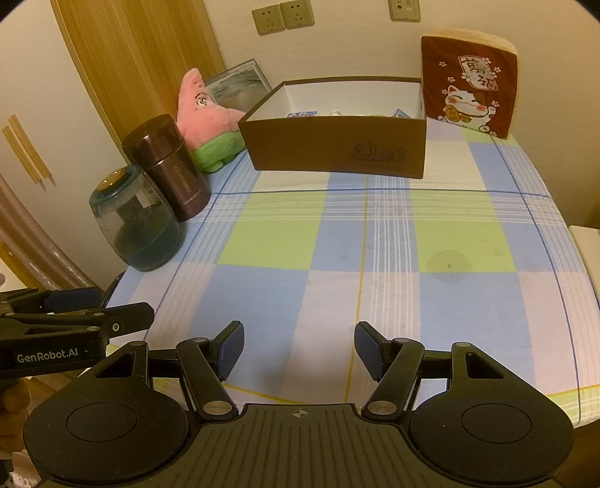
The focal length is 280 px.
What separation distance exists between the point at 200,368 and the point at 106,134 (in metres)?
0.560

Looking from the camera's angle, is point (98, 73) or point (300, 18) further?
point (300, 18)

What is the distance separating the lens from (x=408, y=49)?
57.5cm

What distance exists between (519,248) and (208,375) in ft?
1.421

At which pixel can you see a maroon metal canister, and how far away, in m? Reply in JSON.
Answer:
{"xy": [169, 173], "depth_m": 0.434}

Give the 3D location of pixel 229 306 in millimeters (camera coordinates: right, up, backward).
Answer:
(-94, -63, -366)

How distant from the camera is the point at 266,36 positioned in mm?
624

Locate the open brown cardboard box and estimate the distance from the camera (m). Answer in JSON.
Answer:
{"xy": [337, 150], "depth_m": 0.463}

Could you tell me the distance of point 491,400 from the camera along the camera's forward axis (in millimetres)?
51

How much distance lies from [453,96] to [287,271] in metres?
0.553

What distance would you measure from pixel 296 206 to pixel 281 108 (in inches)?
12.74

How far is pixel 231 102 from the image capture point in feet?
2.197

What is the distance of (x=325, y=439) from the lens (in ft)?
0.157

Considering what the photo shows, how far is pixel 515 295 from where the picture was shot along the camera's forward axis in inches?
11.08

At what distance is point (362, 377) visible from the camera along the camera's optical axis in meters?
0.274

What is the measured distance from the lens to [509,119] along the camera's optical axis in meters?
0.435

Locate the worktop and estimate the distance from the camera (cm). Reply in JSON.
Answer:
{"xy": [375, 300], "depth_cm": 33.0}

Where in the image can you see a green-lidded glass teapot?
(139, 229)

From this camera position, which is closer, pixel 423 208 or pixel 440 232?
pixel 440 232

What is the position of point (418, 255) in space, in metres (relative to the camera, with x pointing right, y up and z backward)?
(0.161, 0.006, -0.356)

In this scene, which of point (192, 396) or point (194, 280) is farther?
point (194, 280)
